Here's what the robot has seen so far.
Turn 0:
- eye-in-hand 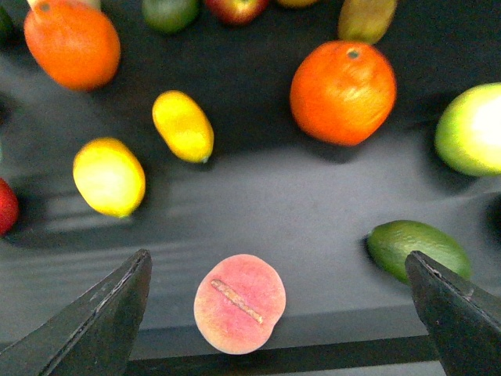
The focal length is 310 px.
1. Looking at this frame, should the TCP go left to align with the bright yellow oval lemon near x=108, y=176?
yes
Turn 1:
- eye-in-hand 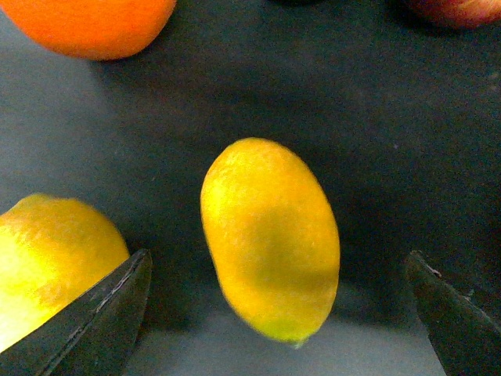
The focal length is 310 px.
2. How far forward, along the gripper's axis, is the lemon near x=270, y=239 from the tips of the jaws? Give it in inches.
0.5
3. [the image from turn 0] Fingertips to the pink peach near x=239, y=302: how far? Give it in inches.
6.5
